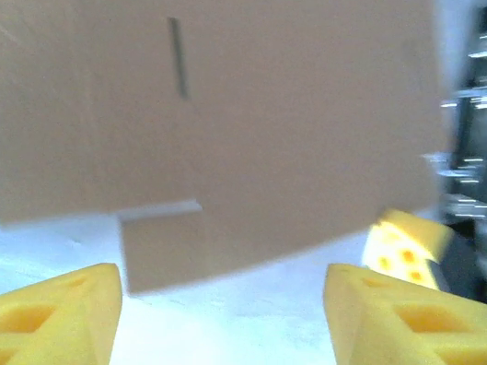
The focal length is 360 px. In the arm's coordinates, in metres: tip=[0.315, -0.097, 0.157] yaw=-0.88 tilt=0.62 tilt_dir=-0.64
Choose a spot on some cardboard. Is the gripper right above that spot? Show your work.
Cardboard: pixel (156, 64)
Spot straight below the gripper: (80, 147)
Offset right in the image: about 0.048 m
Offset up in the image: about 0.042 m
Image right, in the arm's axes = (cos(yaw), sin(yaw)) = (cos(-0.88), sin(-0.88)) = (0.637, -0.771)
Image up, in the arm's axes = (-sin(yaw), cos(yaw)) = (0.771, 0.637)
Move = offset right * image right + offset up * image up = 0.048 * (0.637, -0.771) + 0.042 * (0.771, 0.637) = (0.063, -0.010) m
New position = tip + move = (0.315, -0.097) + (0.063, -0.010) = (0.378, -0.107) m
Distance to move = sqrt(0.063^2 + (-0.010)^2) = 0.064 m
Lined up (within 0.02 m)? 0.064 >= 0.02, so no
